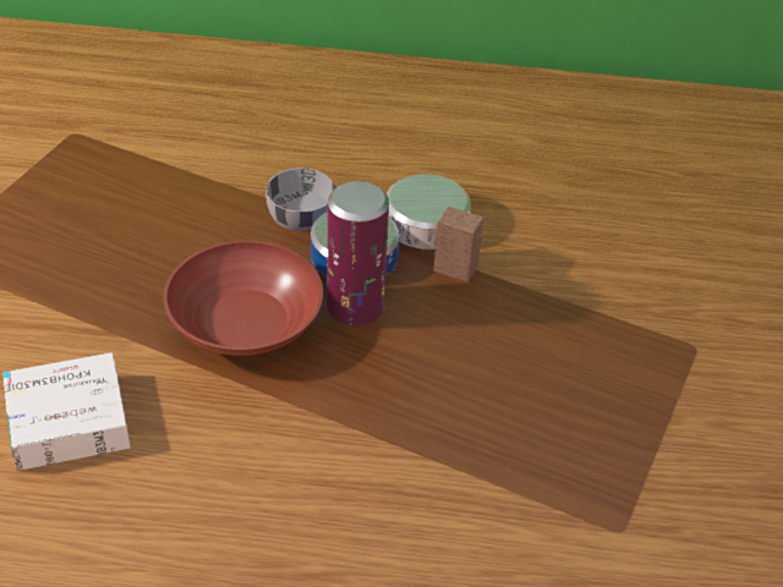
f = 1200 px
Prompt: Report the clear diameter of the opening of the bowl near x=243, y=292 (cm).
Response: 13.6

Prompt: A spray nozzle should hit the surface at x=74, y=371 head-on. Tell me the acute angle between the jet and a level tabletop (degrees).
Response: 90

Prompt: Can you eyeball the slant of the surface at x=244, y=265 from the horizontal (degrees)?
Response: 43

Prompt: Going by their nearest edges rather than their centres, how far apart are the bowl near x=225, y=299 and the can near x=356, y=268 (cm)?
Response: 0.5

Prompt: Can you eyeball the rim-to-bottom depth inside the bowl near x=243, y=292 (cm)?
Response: 3.3

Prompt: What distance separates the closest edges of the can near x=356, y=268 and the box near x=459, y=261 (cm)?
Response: 6.7

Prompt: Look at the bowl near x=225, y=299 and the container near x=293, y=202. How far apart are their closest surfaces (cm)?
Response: 6.4

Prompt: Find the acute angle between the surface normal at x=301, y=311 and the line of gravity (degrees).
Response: 40

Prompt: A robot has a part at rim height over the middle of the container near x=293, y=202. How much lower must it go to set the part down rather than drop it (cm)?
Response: 2.6

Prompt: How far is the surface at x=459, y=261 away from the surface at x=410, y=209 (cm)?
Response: 7.7

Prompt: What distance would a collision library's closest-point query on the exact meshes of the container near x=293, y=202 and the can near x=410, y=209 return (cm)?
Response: 5.1

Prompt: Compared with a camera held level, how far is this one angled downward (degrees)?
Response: 43

